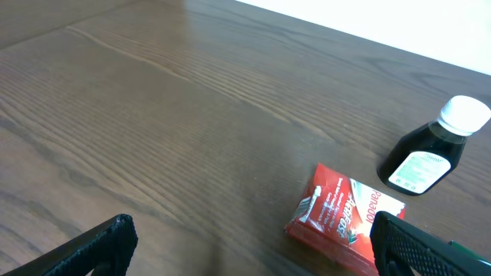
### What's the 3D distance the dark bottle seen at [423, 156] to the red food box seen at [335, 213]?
0.104 meters

